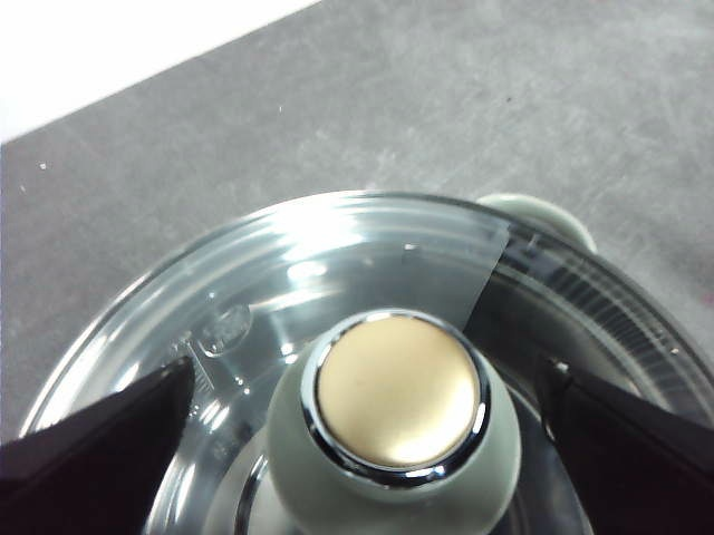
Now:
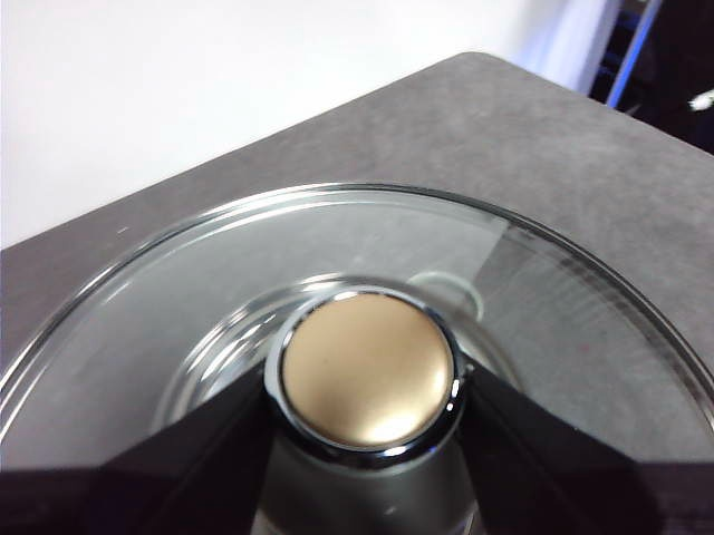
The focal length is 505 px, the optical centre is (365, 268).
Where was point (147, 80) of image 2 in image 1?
out of view
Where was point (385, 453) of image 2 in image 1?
moved
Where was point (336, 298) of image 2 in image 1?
moved
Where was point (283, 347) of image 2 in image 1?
moved
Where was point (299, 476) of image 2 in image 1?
moved
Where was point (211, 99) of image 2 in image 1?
out of view
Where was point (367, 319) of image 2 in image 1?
moved
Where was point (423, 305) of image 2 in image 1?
moved
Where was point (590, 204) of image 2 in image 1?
[682, 103]
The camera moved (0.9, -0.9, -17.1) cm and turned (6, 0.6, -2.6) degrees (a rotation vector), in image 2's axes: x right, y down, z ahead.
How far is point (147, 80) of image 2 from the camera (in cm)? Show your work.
In image 1: out of view, so can't triangulate
Estimated depth ≈ 60.7 cm
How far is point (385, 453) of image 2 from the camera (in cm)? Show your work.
In image 1: it moved, so can't triangulate
Estimated depth ≈ 9.0 cm
